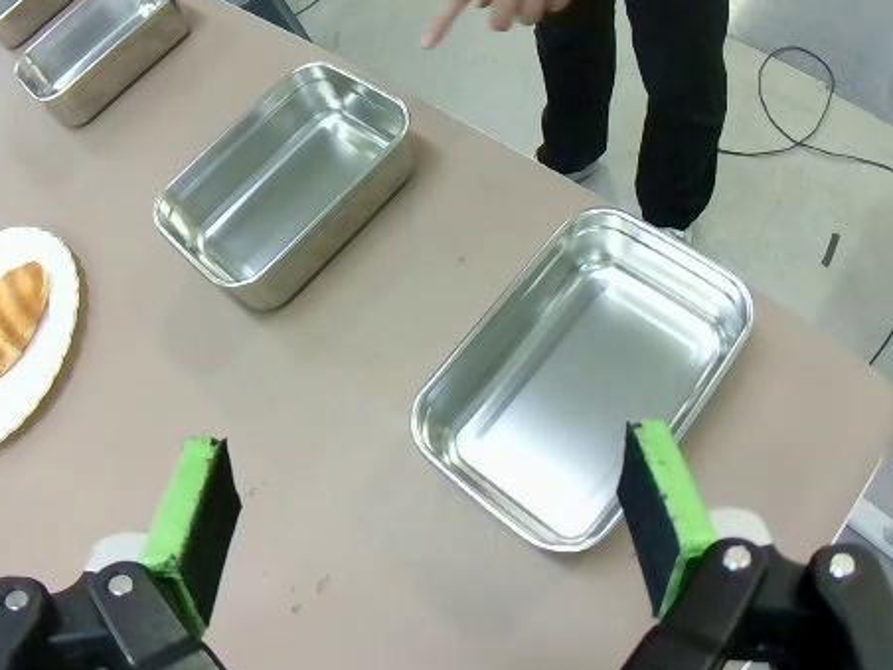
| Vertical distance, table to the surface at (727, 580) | 12.3 inches |
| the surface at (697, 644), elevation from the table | 12.6 inches |
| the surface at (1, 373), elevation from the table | 0.7 inches |
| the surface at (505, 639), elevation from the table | 0.0 inches |
